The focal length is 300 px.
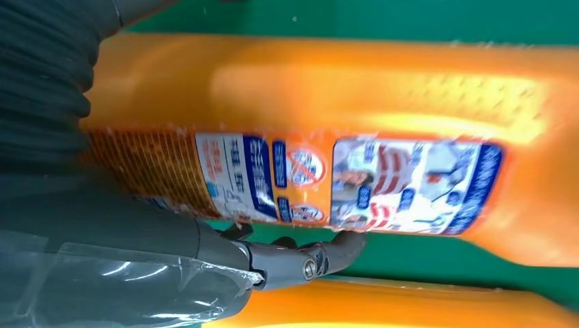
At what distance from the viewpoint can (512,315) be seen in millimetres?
176

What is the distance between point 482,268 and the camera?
0.193 metres

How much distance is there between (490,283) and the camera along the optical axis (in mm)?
198

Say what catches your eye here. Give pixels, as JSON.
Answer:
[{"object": "blue-and-white label", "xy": [348, 181]}]
